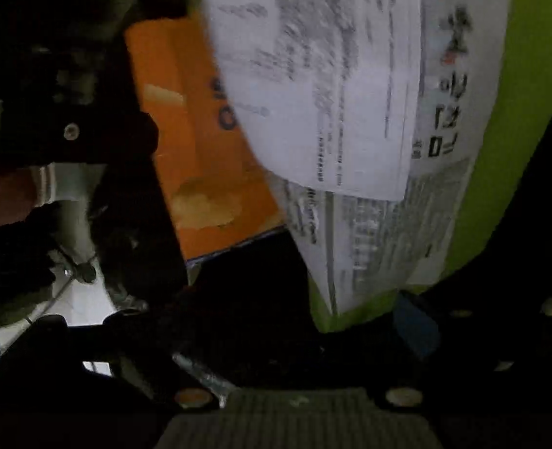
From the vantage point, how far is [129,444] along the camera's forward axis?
4.5 cm

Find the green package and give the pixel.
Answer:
(533,67)

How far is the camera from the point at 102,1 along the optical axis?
0.461 meters

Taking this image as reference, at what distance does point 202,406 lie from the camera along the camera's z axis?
5.8cm

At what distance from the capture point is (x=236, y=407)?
0.186ft

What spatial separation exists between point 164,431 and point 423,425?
41 millimetres

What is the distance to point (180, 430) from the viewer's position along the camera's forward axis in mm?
50

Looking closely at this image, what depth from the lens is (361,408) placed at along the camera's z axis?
0.183 ft

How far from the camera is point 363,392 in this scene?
61 millimetres

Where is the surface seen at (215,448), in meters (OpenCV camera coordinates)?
(-0.010, 0.033, 0.046)

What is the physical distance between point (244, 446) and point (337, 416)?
16mm

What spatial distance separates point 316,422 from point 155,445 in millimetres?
26

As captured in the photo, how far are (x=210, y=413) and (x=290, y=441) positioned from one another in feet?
0.048

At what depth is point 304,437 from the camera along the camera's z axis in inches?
1.93

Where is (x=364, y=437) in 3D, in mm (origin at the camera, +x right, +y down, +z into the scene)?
(13, 33, 48)

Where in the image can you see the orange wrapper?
[188,116]
